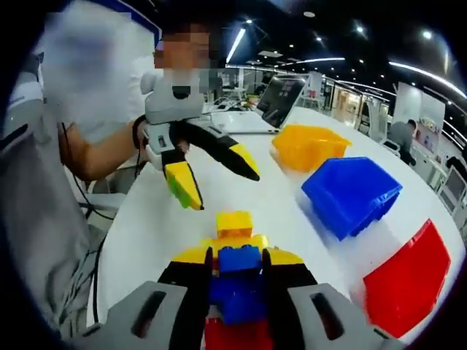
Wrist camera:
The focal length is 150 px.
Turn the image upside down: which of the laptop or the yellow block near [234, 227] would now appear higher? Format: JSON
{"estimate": "the yellow block"}
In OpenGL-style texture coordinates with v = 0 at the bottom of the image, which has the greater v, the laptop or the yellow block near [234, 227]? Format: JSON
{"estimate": "the laptop"}
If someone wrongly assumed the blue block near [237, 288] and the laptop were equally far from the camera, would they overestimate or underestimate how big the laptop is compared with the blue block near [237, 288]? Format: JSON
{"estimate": "underestimate"}
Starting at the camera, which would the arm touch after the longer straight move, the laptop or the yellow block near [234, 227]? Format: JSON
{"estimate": "the laptop"}
